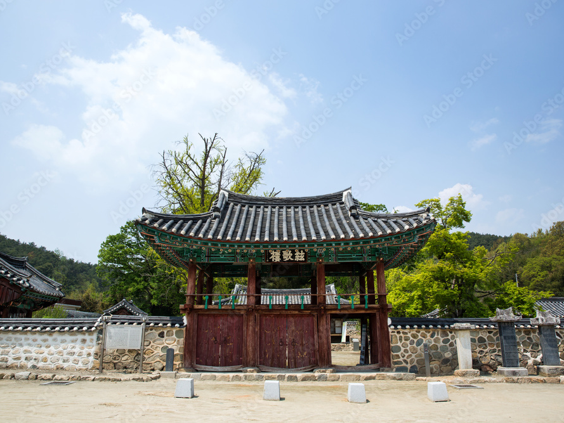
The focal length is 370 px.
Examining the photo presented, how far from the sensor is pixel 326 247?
43.2ft

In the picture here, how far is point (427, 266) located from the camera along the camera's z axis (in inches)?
727

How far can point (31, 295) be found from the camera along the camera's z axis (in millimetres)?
18734

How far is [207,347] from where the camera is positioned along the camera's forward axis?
1323cm

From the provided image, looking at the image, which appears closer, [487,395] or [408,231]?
[487,395]

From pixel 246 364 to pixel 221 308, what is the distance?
6.95ft

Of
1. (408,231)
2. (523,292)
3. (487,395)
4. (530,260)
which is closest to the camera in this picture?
(487,395)

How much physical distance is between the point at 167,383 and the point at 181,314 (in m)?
30.2

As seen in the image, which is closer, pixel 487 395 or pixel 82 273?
pixel 487 395

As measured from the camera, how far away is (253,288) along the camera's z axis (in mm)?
13503

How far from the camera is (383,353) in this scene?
42.4 ft

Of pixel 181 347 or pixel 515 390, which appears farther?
pixel 181 347

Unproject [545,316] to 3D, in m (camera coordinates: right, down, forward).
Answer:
(9.33, 3.71, 13.00)

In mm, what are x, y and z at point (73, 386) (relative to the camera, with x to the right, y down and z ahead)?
(-6006, 5046, 10745)

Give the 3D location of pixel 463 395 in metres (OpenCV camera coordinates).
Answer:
(4.72, 4.79, 9.59)

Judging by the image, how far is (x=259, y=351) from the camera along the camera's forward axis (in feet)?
43.1

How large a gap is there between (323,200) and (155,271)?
30.3 metres

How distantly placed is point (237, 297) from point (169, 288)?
1385 centimetres

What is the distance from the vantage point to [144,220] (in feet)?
41.3

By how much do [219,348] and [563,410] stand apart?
32.3ft

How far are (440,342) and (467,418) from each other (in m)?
6.63

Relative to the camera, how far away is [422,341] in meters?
13.3

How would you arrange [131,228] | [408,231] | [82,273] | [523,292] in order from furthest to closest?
[82,273]
[131,228]
[523,292]
[408,231]
